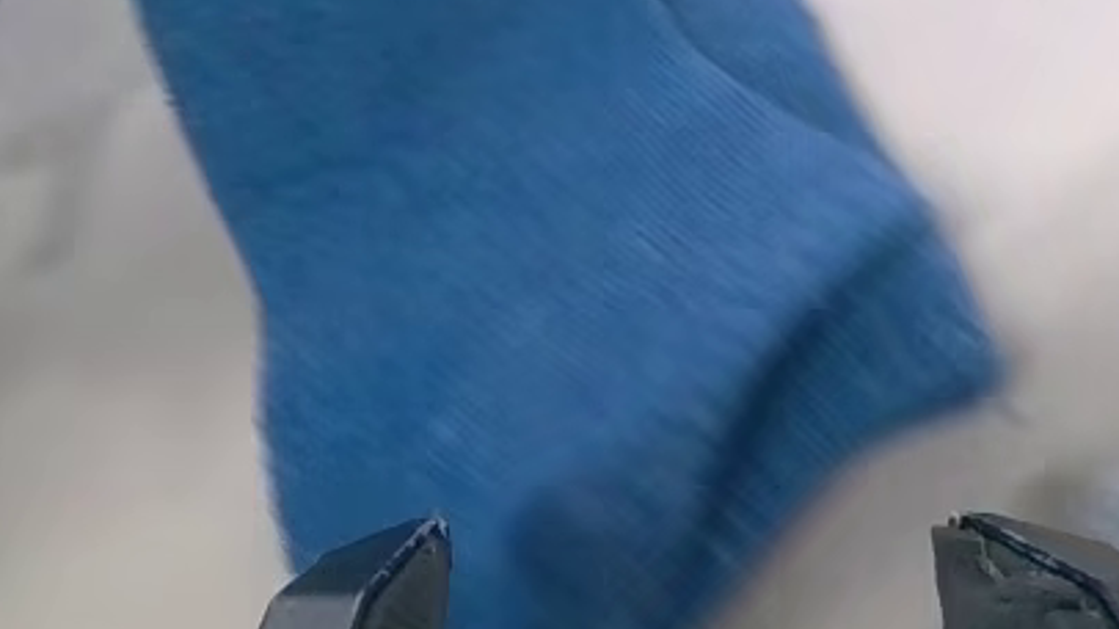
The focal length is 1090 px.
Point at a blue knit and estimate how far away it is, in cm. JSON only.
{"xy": [599, 291], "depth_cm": 13.8}
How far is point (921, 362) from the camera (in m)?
0.130
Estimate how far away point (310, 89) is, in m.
0.155
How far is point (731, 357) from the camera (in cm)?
12.6
